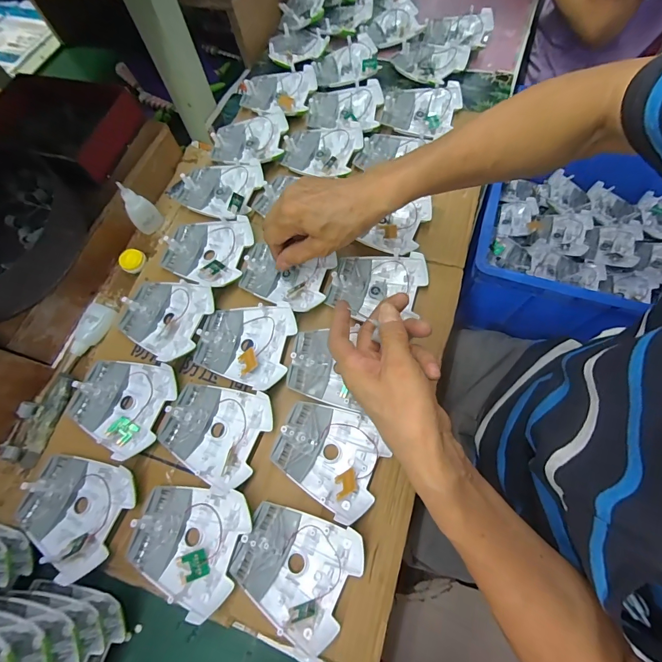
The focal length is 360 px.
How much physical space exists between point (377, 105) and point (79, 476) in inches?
24.12

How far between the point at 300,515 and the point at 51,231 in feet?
1.328

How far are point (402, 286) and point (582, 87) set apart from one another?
239mm

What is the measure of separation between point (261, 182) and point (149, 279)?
0.638 ft

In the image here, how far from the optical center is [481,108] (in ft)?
1.765

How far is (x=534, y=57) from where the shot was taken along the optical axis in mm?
735

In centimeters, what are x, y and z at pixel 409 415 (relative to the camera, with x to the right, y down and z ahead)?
(5.7, 6.1, 25.8)

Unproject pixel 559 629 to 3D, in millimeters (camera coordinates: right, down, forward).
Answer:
(159, 207, 248)

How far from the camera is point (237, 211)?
46.2 cm

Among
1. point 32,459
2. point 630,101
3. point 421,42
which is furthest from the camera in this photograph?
point 421,42

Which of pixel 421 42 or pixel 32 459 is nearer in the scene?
pixel 32 459

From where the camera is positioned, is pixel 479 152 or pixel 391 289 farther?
pixel 391 289

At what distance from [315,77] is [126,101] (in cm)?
27.6

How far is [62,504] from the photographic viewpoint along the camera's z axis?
1.176 ft

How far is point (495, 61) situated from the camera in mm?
588

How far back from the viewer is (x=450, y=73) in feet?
1.825

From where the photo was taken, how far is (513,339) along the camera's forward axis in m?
0.531

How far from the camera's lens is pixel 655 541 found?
216mm

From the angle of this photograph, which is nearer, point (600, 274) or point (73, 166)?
point (73, 166)

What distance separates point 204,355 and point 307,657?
0.295 meters

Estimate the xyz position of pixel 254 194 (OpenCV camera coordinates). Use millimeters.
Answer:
(-107, -190, 496)

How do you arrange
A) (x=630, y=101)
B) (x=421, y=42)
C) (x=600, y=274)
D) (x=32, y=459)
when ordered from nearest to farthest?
(x=630, y=101), (x=32, y=459), (x=421, y=42), (x=600, y=274)

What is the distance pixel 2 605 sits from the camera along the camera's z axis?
11.58 inches
